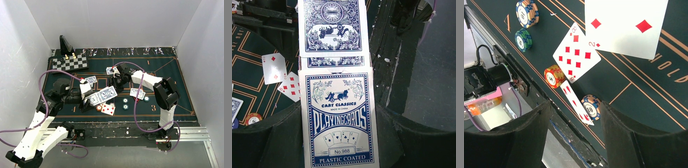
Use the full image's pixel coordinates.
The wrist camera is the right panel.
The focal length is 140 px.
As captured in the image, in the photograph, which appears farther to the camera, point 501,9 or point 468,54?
point 468,54

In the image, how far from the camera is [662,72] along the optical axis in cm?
13.9

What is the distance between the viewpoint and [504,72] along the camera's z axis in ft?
1.37

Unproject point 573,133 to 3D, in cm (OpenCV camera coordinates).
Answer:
(-0.6, 12.3, 35.4)

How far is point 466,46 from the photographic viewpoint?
2.049ft

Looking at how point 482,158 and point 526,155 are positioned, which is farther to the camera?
point 526,155

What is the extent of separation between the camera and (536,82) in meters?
0.35

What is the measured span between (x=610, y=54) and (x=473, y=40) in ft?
2.31

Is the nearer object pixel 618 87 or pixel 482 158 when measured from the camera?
pixel 482 158

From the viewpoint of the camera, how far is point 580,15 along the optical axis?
176 mm

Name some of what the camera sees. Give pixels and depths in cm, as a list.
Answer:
- orange chip [554,76]: 24.5 cm

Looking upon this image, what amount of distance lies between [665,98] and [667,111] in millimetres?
17

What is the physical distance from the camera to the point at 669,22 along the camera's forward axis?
11.8 cm

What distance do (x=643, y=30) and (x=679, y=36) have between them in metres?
0.03

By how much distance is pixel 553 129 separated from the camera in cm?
42.4

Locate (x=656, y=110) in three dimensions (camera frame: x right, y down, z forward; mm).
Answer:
(96, 31, 162)

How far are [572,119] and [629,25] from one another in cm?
23.0

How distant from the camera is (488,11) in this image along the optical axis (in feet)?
1.19
